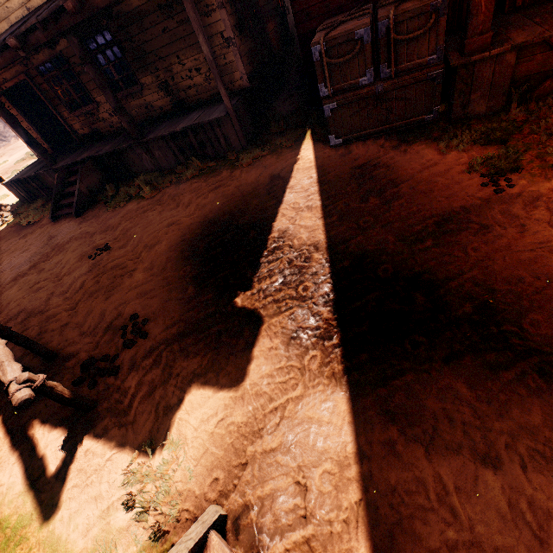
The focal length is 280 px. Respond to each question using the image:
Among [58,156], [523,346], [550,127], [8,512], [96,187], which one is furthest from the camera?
[58,156]

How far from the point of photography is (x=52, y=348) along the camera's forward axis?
173 inches

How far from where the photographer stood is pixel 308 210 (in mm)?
4668

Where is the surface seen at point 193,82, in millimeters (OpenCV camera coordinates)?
(-2394, -5629, 8023)

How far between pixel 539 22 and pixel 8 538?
9.29m

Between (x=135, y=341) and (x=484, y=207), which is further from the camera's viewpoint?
(x=135, y=341)

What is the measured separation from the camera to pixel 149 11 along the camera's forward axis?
700cm

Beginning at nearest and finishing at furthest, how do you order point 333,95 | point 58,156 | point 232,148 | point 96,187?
point 333,95 < point 232,148 < point 96,187 < point 58,156

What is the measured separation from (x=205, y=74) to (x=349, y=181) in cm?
600

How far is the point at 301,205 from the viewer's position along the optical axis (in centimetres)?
484

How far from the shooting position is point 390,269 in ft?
10.8

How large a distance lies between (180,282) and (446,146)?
4927 millimetres

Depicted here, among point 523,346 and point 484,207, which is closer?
point 523,346

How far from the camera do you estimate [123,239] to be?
617cm

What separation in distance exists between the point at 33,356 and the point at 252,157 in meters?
5.88

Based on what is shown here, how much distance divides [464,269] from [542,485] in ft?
6.24

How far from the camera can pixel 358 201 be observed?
438 cm

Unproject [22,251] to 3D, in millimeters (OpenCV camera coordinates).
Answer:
(-7119, -691, 7762)

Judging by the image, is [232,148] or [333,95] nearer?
[333,95]

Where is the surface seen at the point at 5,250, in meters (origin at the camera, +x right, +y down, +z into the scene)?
(-8.16, -0.79, 8.33)

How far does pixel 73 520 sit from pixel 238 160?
6.99 meters

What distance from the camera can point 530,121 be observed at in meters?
4.33

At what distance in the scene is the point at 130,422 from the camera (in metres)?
3.06
